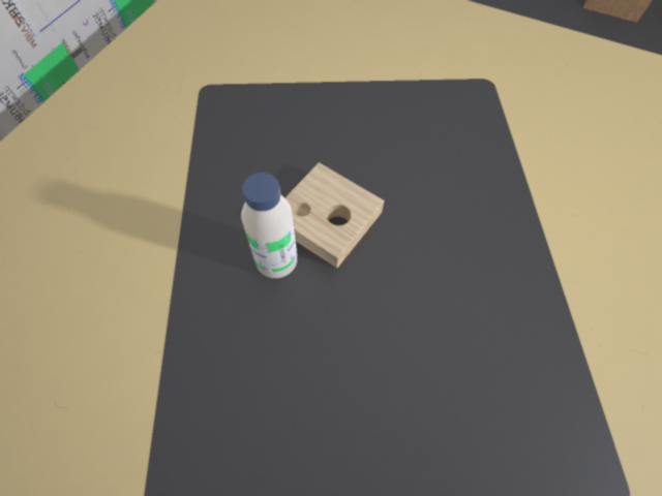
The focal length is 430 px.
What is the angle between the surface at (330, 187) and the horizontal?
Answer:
0°
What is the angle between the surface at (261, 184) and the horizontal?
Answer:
0°
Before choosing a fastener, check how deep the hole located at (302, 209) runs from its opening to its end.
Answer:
0.8cm
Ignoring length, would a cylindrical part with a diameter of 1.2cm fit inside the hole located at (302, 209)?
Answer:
yes
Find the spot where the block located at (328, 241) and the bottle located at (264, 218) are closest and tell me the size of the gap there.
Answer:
0.8cm
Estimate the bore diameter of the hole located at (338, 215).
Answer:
2.7cm
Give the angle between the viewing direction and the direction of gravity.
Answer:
28°
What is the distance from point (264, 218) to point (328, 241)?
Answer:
10.3cm
